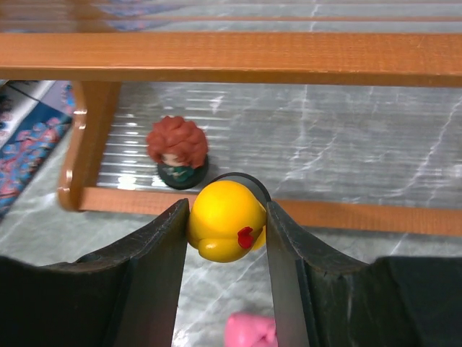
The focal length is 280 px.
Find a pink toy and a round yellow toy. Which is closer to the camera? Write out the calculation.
Pink toy: pixel (246, 330), depth ≈ 19.4 cm
Round yellow toy: pixel (227, 222), depth ≈ 11.9 cm
Depths: 11.9 < 19.4
Answer: round yellow toy
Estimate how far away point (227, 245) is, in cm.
11.9
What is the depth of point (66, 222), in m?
0.266
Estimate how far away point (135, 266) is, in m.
0.072
